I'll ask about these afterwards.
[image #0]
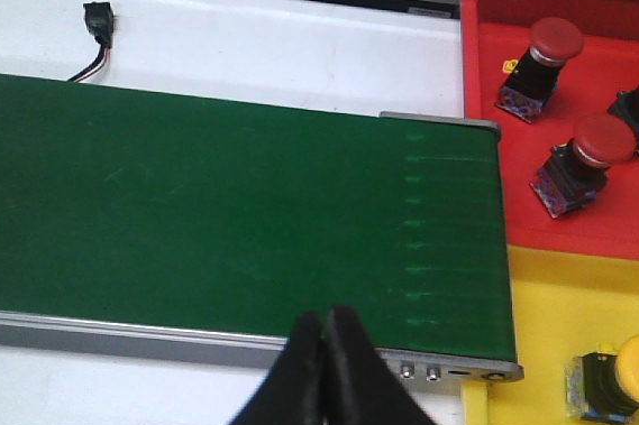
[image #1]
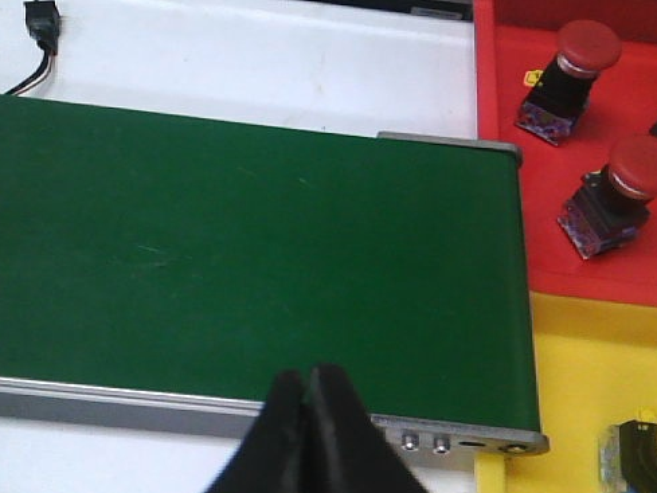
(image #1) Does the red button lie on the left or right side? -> right
